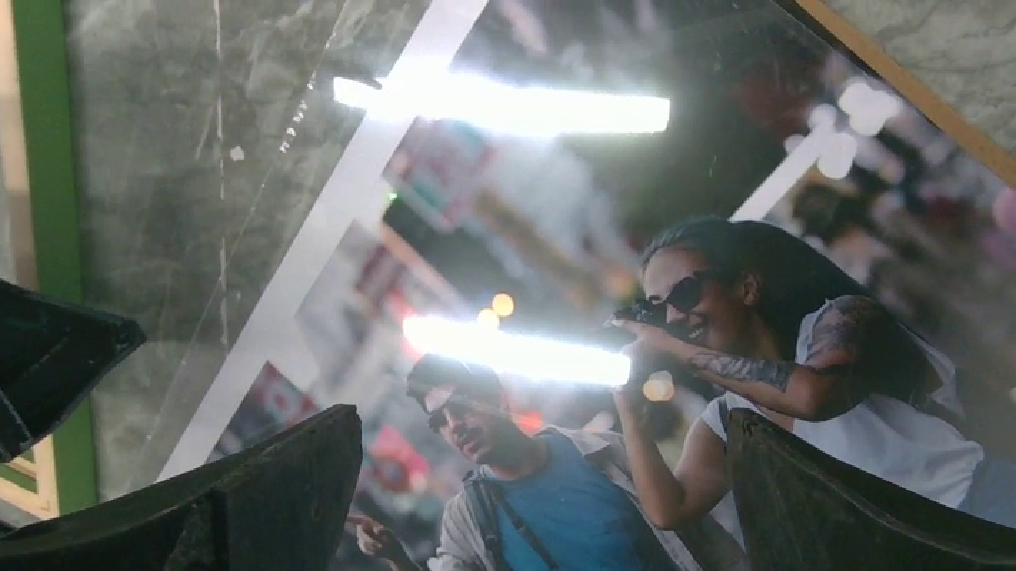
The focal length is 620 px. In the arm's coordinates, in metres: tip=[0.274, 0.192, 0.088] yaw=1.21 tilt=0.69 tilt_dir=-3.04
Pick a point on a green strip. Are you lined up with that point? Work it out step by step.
Green strip: pixel (46, 163)
Where the gripper would land if lowered vertically: (622, 340)
Gap right in the picture ~ -0.267 m
Gap up in the picture ~ 0.062 m
Picture right, in the arm's axes = (cos(yaw), sin(yaw)) = (cos(1.21), sin(1.21)) = (0.353, 0.936)
Picture up, in the arm's axes = (-sin(yaw), cos(yaw)) = (-0.936, 0.353)
Move = gap right * picture right + gap up * picture up = -0.267 * (0.353, 0.936) + 0.062 * (-0.936, 0.353) = (-0.152, -0.228) m
New position = tip + move = (0.274, 0.192) + (-0.152, -0.228) = (0.122, -0.036) m
Length of the move = sqrt((-0.152)**2 + (-0.228)**2) = 0.274 m
Lined up (within 0.02 m)? 0.274 >= 0.02, so no
